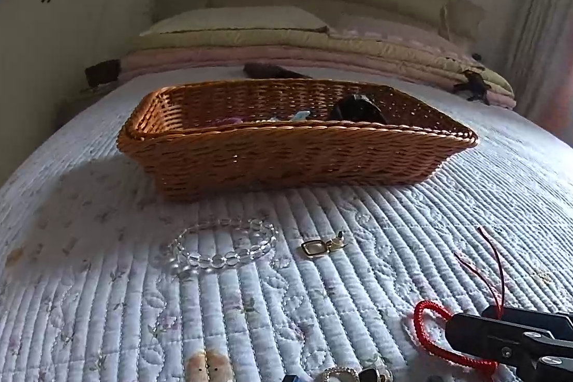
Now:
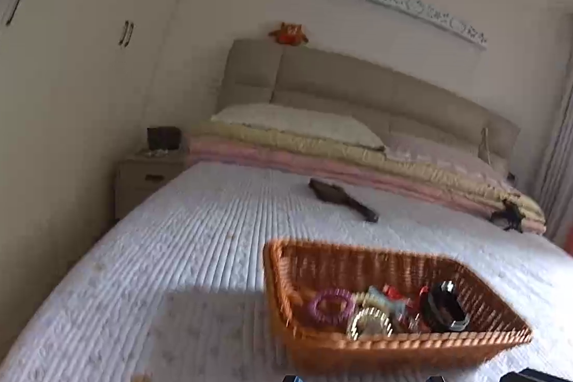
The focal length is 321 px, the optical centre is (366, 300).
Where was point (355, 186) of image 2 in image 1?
[296, 66]
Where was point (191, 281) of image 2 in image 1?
[87, 159]
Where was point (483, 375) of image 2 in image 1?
[415, 195]
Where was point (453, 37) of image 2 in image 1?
out of view
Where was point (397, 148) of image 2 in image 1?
[343, 28]
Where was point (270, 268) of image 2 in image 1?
[146, 108]
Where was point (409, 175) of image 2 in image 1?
[357, 51]
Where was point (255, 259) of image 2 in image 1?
hidden
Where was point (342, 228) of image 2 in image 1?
hidden
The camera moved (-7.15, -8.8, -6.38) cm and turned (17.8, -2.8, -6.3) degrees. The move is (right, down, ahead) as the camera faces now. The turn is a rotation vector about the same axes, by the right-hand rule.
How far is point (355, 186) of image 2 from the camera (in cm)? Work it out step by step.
Same point in image 1: (296, 66)
Lens distortion: too large to triangulate
Depth by eye ~ 114.0 cm
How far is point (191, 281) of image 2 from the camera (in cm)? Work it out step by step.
Same point in image 1: (87, 159)
Lens distortion: too large to triangulate
Depth by eye ~ 34.7 cm
